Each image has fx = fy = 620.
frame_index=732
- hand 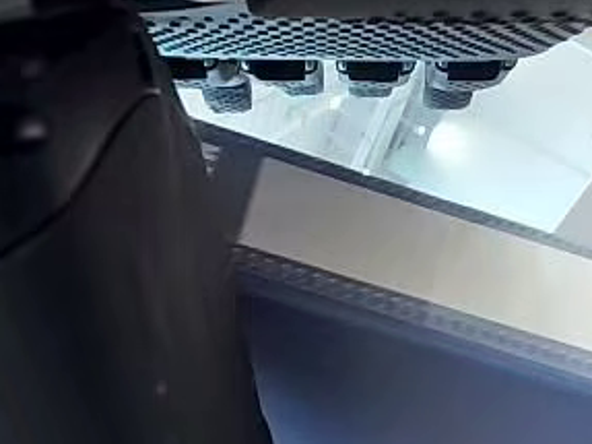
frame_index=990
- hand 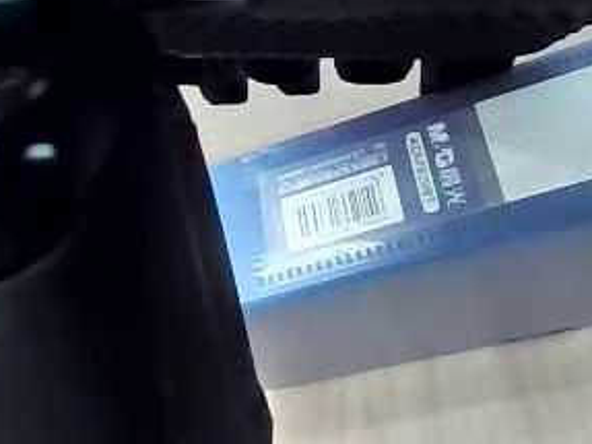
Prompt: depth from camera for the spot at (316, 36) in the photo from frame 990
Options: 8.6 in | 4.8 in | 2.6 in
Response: 2.6 in

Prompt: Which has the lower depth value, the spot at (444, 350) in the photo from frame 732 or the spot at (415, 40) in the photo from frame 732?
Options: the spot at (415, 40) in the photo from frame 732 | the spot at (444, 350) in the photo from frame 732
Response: the spot at (415, 40) in the photo from frame 732

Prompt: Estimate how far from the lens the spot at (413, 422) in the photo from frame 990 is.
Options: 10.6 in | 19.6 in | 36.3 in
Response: 10.6 in

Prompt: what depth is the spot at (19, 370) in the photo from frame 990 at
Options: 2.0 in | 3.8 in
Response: 2.0 in

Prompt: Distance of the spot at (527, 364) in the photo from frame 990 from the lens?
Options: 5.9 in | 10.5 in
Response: 10.5 in

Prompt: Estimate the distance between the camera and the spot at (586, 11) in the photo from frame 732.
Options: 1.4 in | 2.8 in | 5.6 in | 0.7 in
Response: 2.8 in

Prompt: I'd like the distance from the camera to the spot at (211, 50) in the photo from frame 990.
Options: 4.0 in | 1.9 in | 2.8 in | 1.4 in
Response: 2.8 in

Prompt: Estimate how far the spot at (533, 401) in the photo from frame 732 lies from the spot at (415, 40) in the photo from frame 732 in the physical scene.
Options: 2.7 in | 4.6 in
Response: 2.7 in

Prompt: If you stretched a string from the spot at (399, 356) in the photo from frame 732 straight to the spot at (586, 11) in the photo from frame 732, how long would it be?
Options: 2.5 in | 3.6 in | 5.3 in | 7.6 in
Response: 2.5 in

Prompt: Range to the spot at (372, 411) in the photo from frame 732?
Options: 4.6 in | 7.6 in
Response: 4.6 in

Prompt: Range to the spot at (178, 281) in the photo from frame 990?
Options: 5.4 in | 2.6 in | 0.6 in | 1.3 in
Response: 2.6 in

